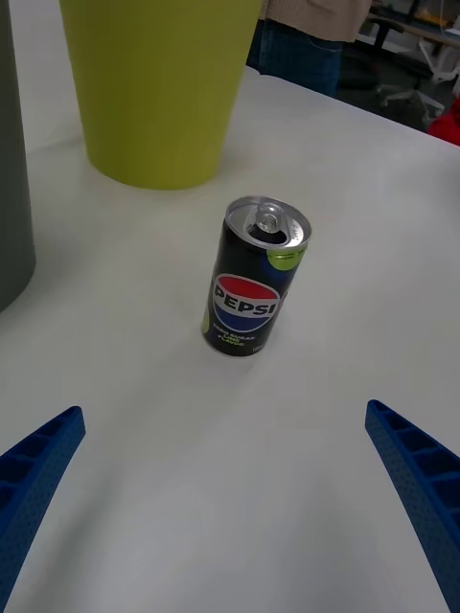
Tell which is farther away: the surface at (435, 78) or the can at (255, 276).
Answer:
The surface at (435, 78)
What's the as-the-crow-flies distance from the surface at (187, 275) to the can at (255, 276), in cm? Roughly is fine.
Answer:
Approximately 12 centimetres
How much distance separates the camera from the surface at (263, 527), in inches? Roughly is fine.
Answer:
Approximately 8 inches
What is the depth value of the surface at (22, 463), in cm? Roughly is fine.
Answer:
Approximately 12 centimetres
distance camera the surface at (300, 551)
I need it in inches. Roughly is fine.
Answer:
Approximately 8 inches
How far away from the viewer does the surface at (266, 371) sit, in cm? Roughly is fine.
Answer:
Approximately 28 centimetres
